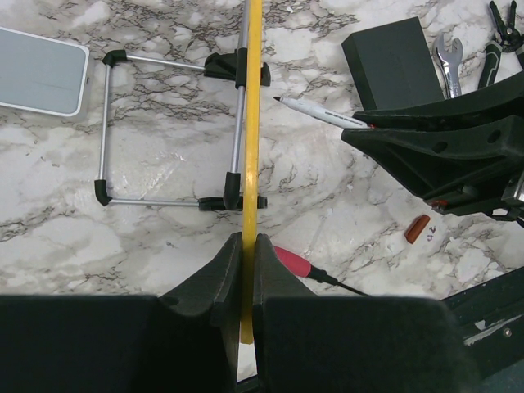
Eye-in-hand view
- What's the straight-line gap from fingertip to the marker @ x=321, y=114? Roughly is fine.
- Around 15 centimeters
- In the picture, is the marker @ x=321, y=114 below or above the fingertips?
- Above
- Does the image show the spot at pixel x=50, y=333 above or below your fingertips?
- Below
